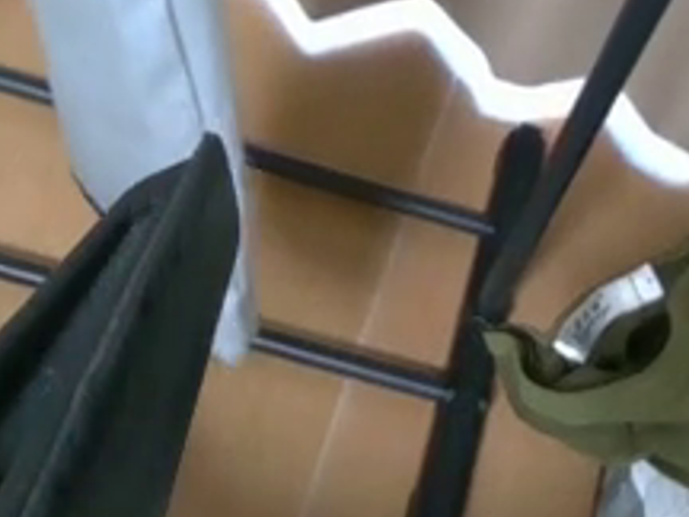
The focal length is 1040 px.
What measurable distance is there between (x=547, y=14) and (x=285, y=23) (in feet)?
0.79

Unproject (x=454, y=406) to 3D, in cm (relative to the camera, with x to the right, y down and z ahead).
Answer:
(8.9, 11.6, 81.1)

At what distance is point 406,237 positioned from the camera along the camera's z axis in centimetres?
89.3

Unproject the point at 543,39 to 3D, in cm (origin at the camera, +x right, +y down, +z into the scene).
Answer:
(19.1, -20.9, 96.6)

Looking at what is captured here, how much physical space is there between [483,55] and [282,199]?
247 millimetres

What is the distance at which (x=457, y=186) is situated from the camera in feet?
3.02

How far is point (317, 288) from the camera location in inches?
34.15

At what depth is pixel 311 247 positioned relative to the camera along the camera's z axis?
0.88m

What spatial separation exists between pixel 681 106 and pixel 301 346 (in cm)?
42.5

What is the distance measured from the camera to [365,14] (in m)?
0.98

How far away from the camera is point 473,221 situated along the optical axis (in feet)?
2.94

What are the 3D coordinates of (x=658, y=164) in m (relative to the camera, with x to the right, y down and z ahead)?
(0.299, -0.089, 0.948)

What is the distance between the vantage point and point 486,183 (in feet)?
3.03

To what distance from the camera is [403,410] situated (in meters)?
0.83

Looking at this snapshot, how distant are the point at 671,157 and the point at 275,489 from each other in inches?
18.72

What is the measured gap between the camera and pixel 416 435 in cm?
82.0
